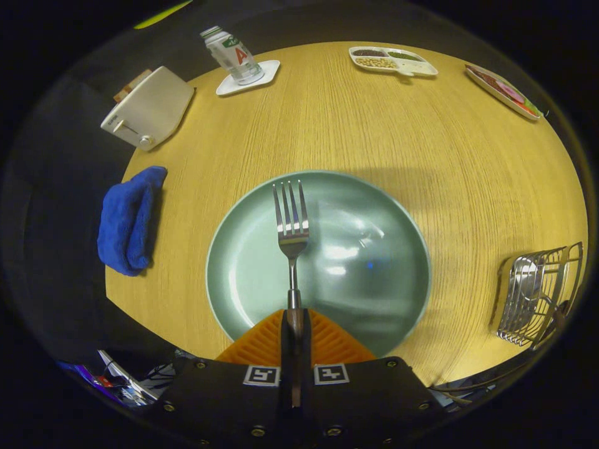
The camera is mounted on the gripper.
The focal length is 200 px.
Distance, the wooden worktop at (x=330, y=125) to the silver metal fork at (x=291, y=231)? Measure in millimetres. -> Approximately 172 mm.
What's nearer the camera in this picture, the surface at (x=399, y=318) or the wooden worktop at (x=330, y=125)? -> The surface at (x=399, y=318).
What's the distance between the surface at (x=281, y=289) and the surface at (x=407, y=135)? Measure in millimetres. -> Approximately 244 mm.
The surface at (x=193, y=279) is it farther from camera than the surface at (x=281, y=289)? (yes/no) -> Yes.
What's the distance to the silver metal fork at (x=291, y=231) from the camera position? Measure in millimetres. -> Approximately 158 mm.
